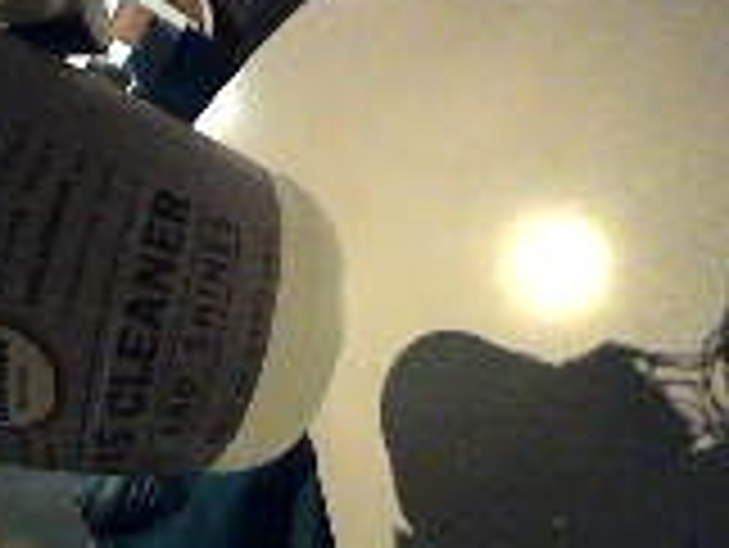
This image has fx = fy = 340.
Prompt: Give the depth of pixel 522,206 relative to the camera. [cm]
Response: approximately 16.1 cm

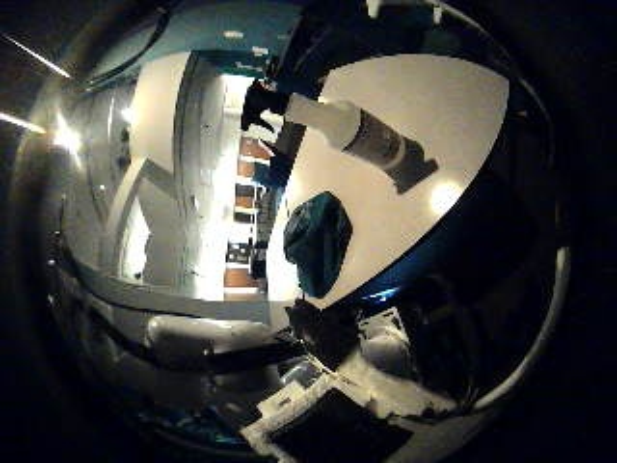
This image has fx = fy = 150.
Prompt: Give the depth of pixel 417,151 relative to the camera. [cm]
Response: approximately 19.6 cm

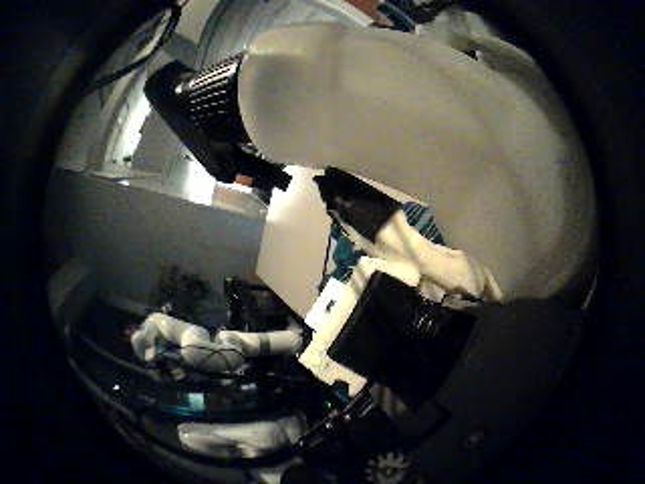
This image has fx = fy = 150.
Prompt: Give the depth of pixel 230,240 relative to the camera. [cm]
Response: approximately 173.2 cm

